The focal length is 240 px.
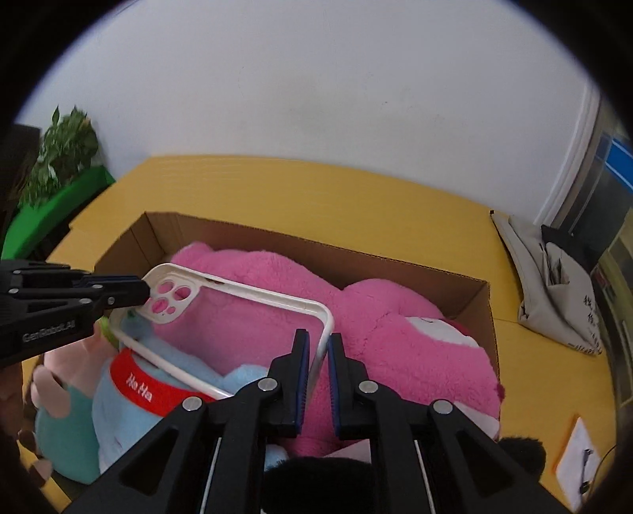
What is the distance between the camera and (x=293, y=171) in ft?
1.768

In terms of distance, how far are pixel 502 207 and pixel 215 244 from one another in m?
0.730

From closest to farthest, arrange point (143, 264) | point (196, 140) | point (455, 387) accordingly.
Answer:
point (455, 387) → point (143, 264) → point (196, 140)

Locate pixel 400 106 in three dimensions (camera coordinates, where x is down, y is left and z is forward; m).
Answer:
(-0.379, -0.187, 0.434)

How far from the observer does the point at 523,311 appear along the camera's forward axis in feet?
0.955

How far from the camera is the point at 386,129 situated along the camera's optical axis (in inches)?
19.05

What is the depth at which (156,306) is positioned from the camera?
0.144 metres

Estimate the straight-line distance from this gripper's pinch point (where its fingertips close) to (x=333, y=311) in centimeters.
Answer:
4.4

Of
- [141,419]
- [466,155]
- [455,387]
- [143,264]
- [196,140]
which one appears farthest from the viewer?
[196,140]

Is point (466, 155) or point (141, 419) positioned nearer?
point (141, 419)

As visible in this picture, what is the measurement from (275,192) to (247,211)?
0.083 metres

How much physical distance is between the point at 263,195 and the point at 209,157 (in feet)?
1.007

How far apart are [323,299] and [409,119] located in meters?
0.510

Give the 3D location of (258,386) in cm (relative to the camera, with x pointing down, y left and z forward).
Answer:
(3.8, 2.0, 7.4)

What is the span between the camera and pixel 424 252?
38.2cm

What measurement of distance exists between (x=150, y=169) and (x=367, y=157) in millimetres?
638

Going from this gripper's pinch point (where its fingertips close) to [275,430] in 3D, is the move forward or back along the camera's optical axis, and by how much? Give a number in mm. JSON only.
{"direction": "back", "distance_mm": 64}

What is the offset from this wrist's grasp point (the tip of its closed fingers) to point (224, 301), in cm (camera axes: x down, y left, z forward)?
(-1.8, 6.1, 2.0)

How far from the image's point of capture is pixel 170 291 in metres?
0.152

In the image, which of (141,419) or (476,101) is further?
(476,101)

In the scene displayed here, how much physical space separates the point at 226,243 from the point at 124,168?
0.872 meters

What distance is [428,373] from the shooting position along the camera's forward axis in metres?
0.125

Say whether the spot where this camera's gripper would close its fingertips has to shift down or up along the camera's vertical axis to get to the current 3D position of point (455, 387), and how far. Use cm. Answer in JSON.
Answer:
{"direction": "down", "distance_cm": 3.1}

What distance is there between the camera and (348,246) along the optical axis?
1.226 feet

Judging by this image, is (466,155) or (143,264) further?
(466,155)

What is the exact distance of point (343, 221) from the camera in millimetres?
417

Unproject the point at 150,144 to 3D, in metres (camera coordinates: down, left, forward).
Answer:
(-0.438, 0.568, 0.592)
